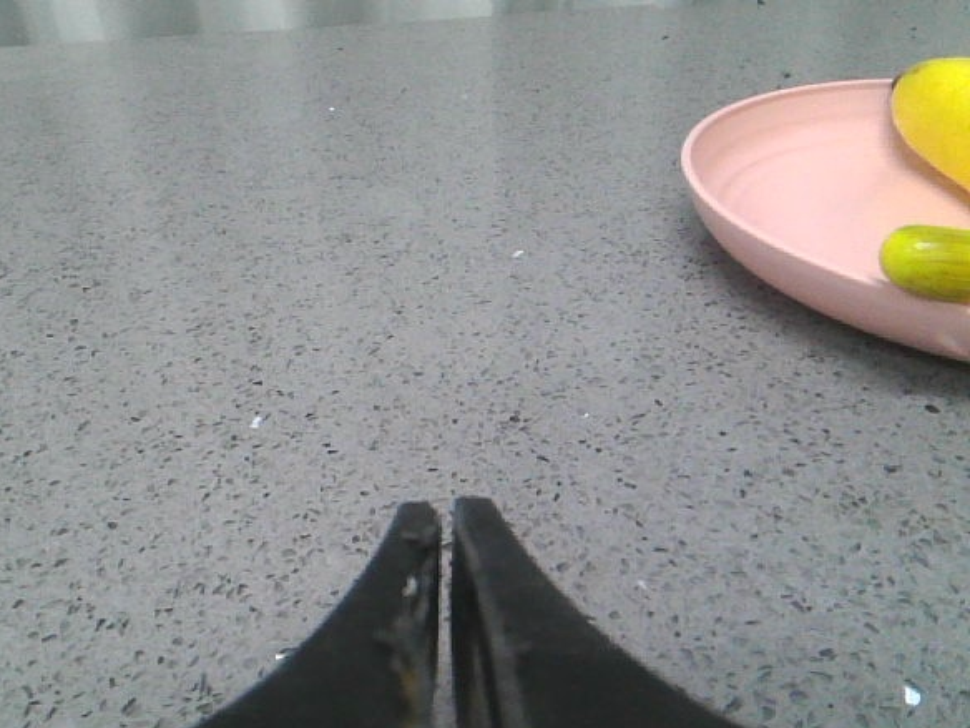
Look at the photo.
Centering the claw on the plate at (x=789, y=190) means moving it 14cm to the right and 2cm up.
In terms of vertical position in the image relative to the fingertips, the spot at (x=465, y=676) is further down.
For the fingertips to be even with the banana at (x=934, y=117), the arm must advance 22cm.
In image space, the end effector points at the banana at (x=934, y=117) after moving up.
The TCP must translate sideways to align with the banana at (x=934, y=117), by 19cm to the right.
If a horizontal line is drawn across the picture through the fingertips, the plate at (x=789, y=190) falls above it.
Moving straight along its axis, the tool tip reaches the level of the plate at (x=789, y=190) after 22cm.
